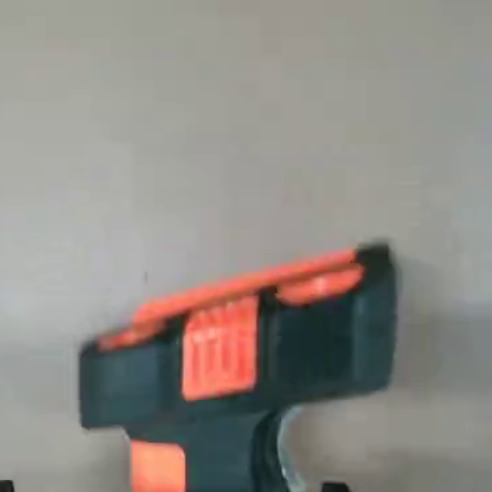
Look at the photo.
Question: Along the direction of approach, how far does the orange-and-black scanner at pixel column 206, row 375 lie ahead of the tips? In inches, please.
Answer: 0.4 inches

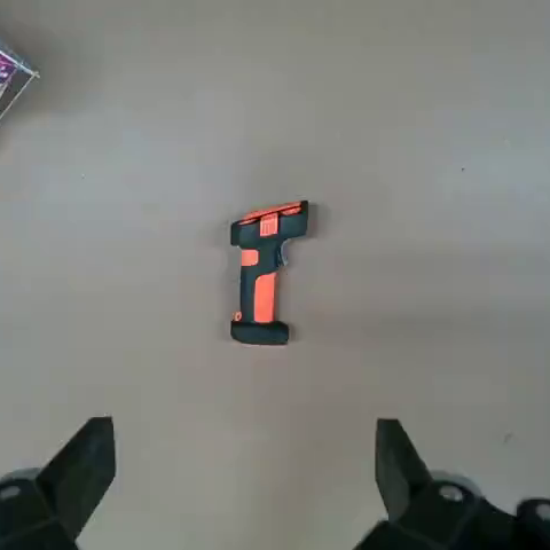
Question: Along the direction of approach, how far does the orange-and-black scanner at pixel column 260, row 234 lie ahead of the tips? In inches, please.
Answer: 16.3 inches

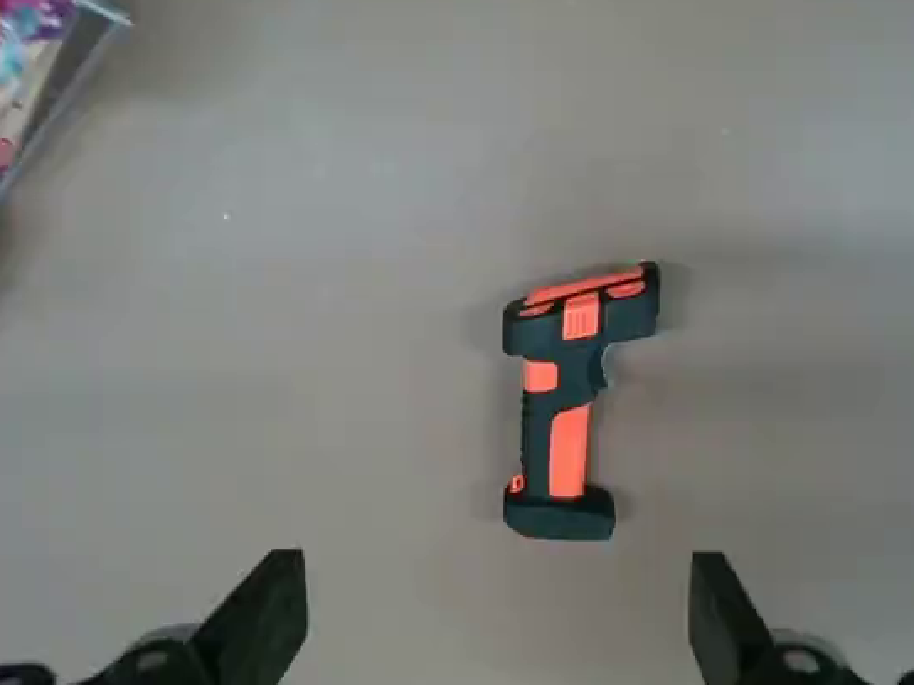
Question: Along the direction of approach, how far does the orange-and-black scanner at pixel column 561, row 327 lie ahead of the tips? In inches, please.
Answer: 10.3 inches

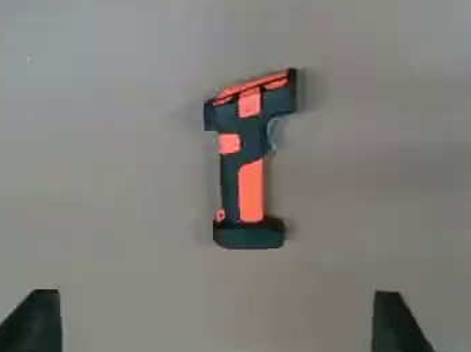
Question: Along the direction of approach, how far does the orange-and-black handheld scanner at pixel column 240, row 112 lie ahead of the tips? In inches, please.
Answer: 15.4 inches

